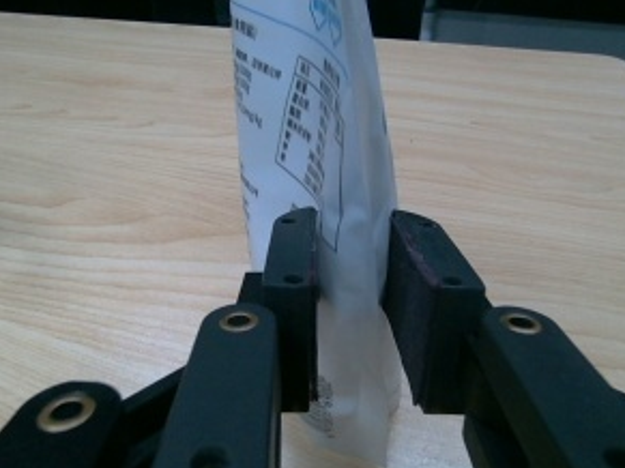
From the camera, how far is the spot at (540, 46) (centimeters)?

141.4

What's the distance between the spot at (237, 222) and the spot at (531, 24) (centimeters)?

148.4

Work out how far the spot at (546, 211) is from the spot at (540, 46). Use centimeters.

142.4

Along the viewing direction, how far away is the spot at (187, 9) (centimeters)?

146.6

whats closer to the camera the spot at (531, 24) or the spot at (237, 222)

spot at (237, 222)

Find the real distance, not the image one, between the spot at (187, 9) and the spot at (192, 207). Use centimeters.

143.3

From the viewpoint of this shot, is the spot at (108, 97) under 58cm away? Return a boolean.

True

Please tell me the depth of the spot at (192, 207) as seen from the camera. Use centimeters.

25.5

